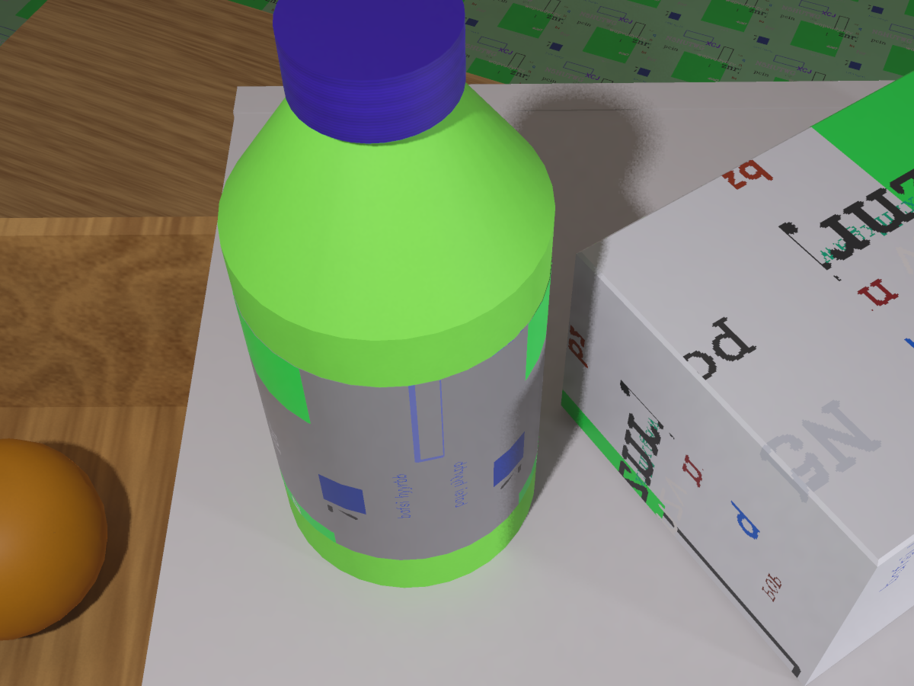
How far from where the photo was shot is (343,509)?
0.257 meters

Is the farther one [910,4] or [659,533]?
[910,4]

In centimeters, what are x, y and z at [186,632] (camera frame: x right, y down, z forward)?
(-6.3, 6.7, 27.7)

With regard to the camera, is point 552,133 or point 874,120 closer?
point 874,120

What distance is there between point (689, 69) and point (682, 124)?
161.2cm

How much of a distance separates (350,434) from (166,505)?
0.253m

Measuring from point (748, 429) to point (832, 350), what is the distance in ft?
0.089

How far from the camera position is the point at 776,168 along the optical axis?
276 millimetres

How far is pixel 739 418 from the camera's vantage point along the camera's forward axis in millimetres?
236

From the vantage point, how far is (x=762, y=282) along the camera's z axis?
0.256 m

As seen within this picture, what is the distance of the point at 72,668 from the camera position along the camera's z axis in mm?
423

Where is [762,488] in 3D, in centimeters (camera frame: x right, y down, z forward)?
(6.1, 2.9, 24.0)

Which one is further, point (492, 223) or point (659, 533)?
point (659, 533)

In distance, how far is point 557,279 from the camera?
33.7 centimetres

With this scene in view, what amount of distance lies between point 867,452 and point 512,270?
8.1 centimetres

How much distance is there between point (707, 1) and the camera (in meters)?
2.013

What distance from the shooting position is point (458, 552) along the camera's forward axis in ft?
0.896

